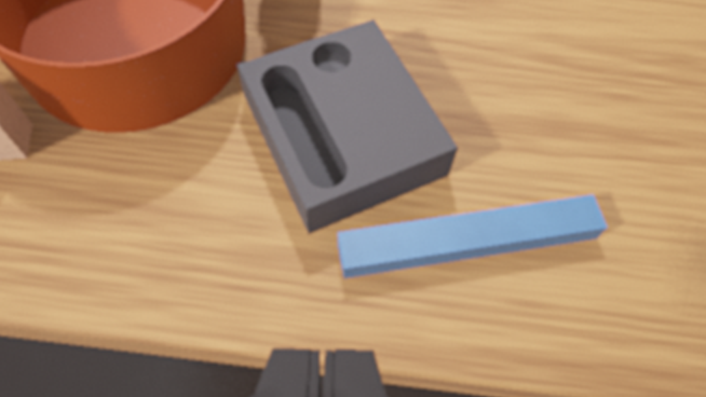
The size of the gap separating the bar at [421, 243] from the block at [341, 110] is 0.013 m.
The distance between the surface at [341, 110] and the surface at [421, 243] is 0.095 m.
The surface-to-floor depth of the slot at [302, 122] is 0.025 m.
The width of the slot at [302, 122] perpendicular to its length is 0.025 m.
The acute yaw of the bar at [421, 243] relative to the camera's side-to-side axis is 10°.
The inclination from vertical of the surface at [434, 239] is 90°.
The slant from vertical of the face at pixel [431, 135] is 90°.
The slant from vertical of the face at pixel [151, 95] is 4°.
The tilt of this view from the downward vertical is 27°.
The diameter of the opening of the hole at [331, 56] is 0.027 m.
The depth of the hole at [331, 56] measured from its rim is 0.012 m.
